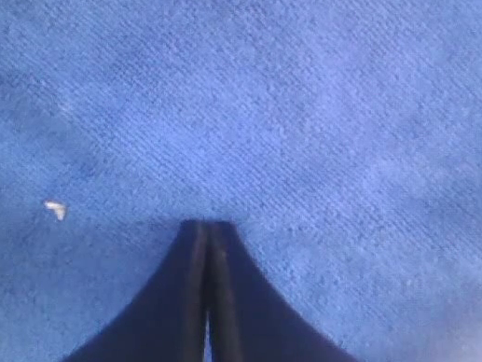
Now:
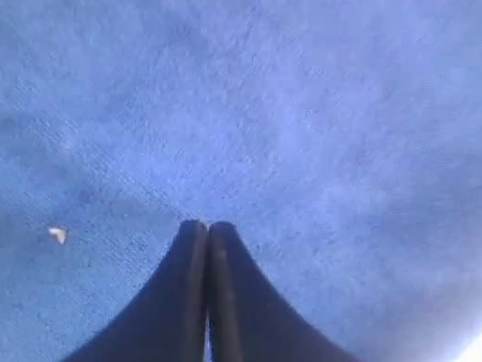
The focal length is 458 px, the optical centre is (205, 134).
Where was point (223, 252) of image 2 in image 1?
on the gripper
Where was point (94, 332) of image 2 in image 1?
[93, 323]
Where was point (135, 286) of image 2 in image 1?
[141, 271]
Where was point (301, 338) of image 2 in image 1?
on the gripper
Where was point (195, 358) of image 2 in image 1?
on the gripper
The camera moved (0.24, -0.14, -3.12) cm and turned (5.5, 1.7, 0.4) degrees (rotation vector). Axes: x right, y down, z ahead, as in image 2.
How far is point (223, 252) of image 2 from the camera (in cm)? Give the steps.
In image 1: it moves with the camera, so can't triangulate
Estimated depth ≈ 9.8 cm
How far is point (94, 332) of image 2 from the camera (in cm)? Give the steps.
In image 1: (93, 323)
Lens distortion: small
Corrected for the turn = (93, 323) rotated by (-5.5, -1.7, -0.4) degrees = (74, 379)
Parallax in y = 379 - 332 = 47 px
Pixels from centre = 379 - 134 = 245 px
Depth = (focal length × move down - pixels from centre × move ahead) / parallax = (458 × (-0.14) - 245 × (-3.12)) / 47 = (-64.12 - (-764.4)) / 47 = 700.28 / 47 = 14.9 cm
